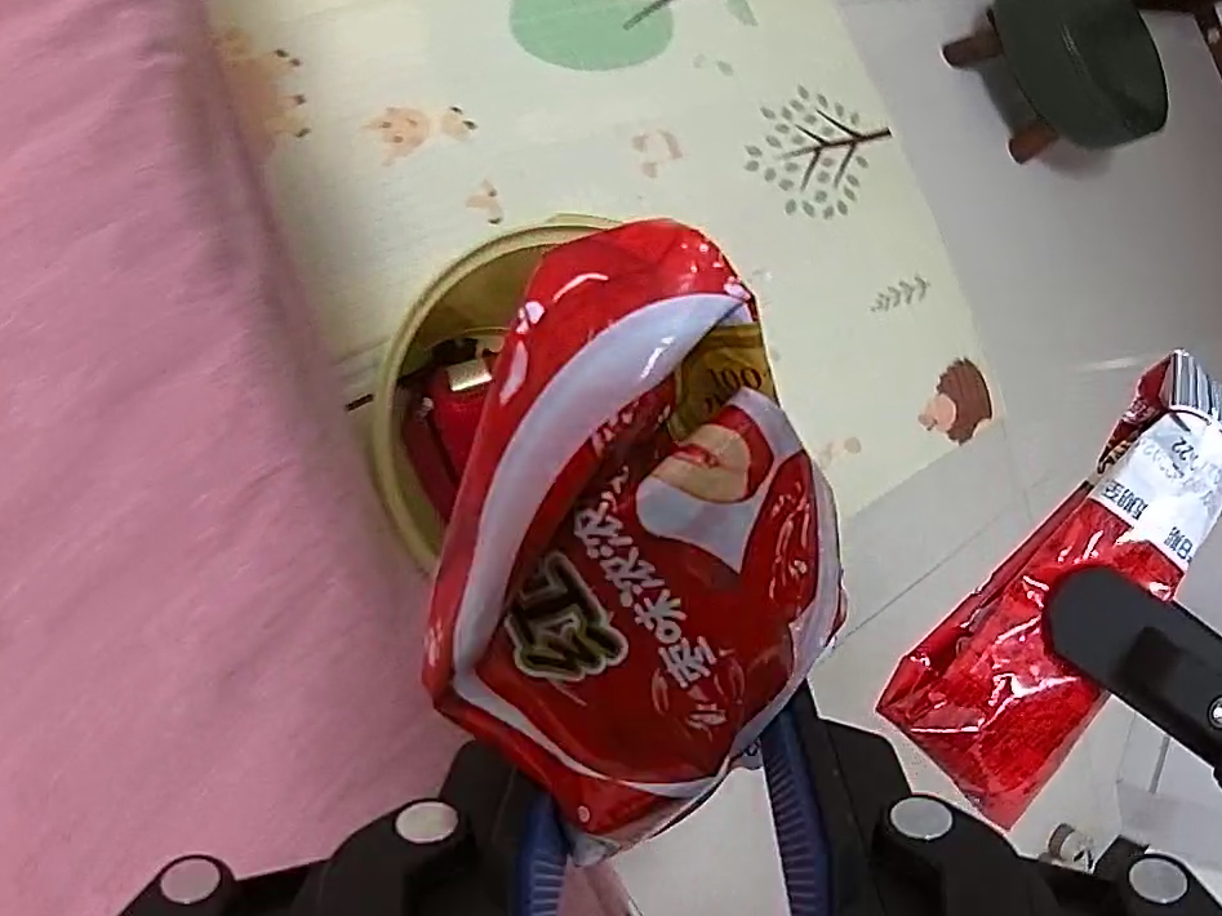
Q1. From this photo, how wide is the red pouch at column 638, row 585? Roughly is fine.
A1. 5 centimeters.

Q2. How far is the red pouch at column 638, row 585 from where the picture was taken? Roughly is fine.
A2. 9 centimeters.

